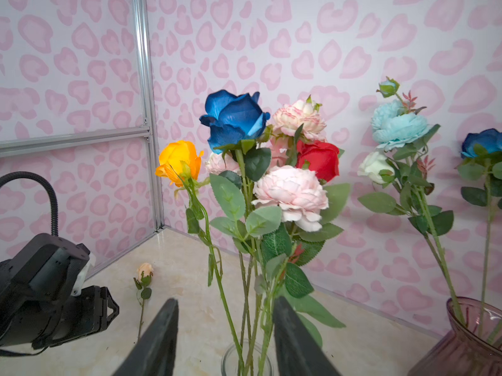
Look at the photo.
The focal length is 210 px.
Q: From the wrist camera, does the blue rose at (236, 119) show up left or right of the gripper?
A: Right, as far as I can tell.
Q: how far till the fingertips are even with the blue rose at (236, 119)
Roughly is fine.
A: That'd be 14 cm.
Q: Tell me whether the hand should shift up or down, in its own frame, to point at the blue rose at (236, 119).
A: Go up.
